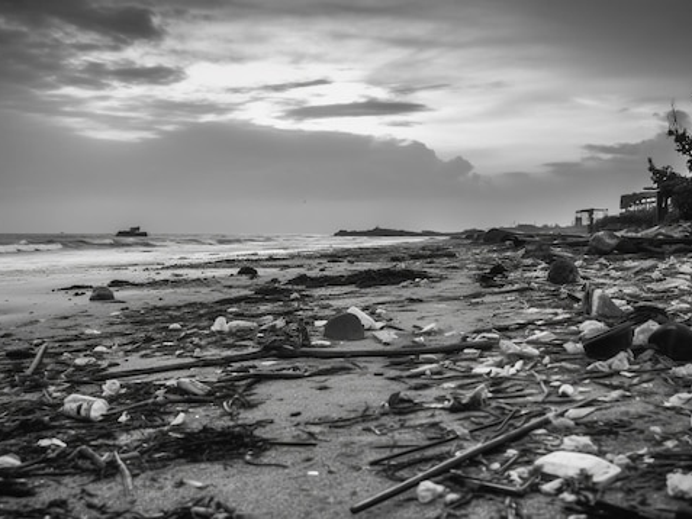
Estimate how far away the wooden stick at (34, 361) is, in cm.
450.0
